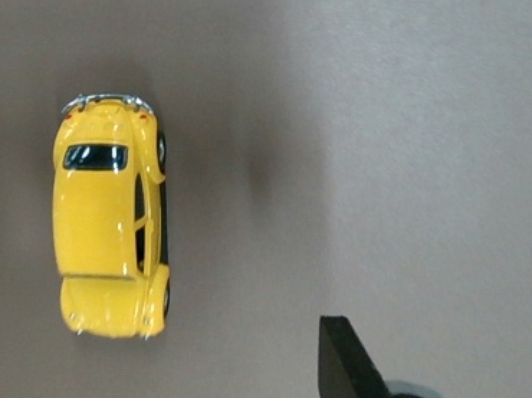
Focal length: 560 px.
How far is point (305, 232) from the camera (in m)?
0.245
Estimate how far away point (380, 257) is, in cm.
24.2
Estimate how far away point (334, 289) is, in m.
0.247
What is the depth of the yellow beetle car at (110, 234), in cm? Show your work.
True span ≈ 10.5 cm
Endpoints: (107, 93), (113, 336)
Span in pixels = √((113 - 107)² + (336 - 93)²) = 243 px
Distance = focal length · true span / span in pixels = 560 · 10.5 / 243 = 24.2 cm
